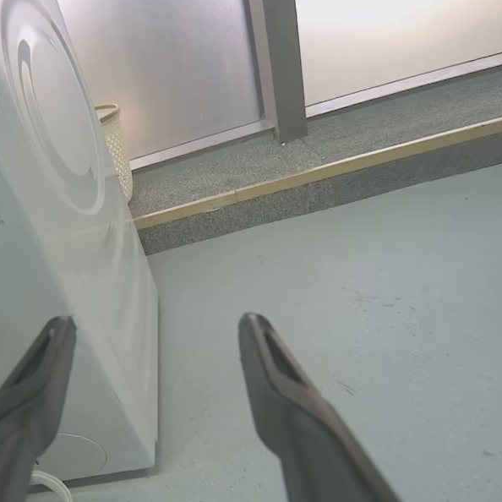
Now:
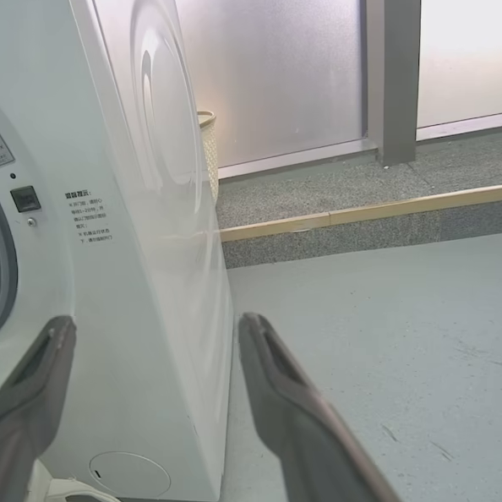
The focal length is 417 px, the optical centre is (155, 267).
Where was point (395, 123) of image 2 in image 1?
[285, 103]
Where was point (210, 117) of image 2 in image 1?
[113, 109]
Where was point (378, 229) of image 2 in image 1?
[281, 201]
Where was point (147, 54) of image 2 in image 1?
[25, 47]
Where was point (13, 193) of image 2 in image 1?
out of view
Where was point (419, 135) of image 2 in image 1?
[308, 112]
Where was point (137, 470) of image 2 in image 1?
[71, 449]
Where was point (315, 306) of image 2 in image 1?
[231, 277]
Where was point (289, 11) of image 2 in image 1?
[178, 4]
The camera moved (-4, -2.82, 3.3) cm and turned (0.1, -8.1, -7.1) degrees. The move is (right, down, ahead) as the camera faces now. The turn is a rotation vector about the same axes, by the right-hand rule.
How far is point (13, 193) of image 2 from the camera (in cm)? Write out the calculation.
Same point in image 1: out of view, so can't triangulate
Depth by eye ≈ 38.5 cm
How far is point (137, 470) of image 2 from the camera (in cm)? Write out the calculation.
Same point in image 1: (71, 449)
Lens distortion: small
With the camera's turn undone = (71, 449) rotated by (-0.1, 8.1, 7.1) degrees = (110, 438)
Disparity in y = 438 - 470 = -32 px
Pixels from centre = 438 - 267 = 171 px
Depth = (focal length * move down - pixels from centre * move ahead) / disparity = (417 * (-2.82) - 171 * 3.3) / (-32) = (-1175.94 - 564.3) / (-32) = -1740.24 / (-32) = 54.4 cm
